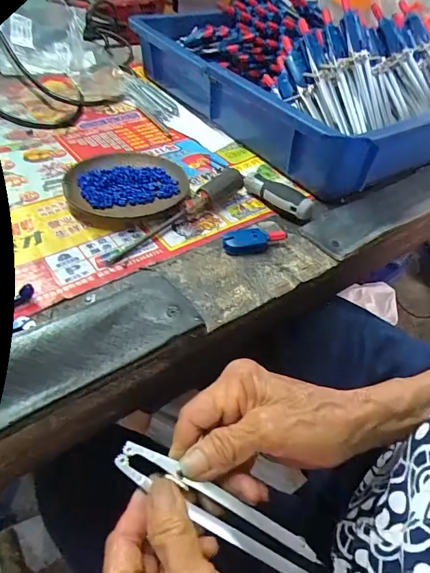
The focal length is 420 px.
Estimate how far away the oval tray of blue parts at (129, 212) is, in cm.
41.3
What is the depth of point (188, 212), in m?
0.368
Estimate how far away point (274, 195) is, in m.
0.397
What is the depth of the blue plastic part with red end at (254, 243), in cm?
36.5
